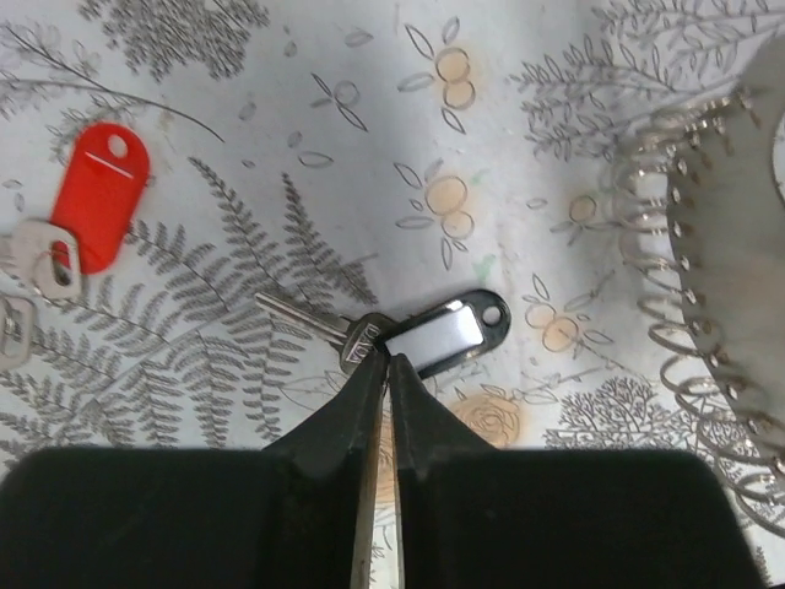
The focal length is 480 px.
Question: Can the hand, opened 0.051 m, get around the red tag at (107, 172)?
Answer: yes

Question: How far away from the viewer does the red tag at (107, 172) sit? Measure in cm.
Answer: 14.1

